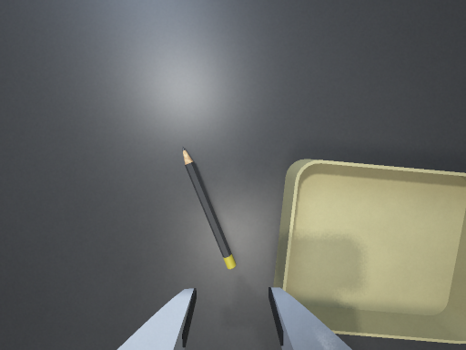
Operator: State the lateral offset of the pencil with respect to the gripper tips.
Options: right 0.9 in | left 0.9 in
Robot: left 0.9 in
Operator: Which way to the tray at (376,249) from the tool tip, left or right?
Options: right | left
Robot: right
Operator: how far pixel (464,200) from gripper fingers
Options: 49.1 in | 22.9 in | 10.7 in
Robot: 10.7 in
